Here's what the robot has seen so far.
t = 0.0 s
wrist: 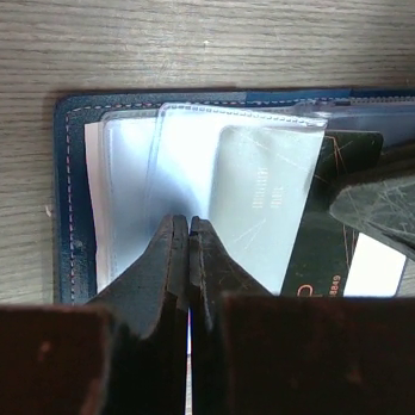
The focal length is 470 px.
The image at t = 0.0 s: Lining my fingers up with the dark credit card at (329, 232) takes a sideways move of 5.3 centimeters to the right.
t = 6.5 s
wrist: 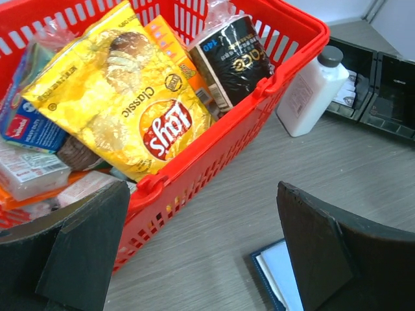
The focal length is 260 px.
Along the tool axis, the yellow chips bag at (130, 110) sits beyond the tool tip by 17.7 centimeters.
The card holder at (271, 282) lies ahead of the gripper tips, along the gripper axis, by 0.9 centimeters.
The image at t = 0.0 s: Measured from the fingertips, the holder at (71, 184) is 3.8 centimeters away.
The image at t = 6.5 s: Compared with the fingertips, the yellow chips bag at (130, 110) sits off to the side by 9.7 centimeters to the left.
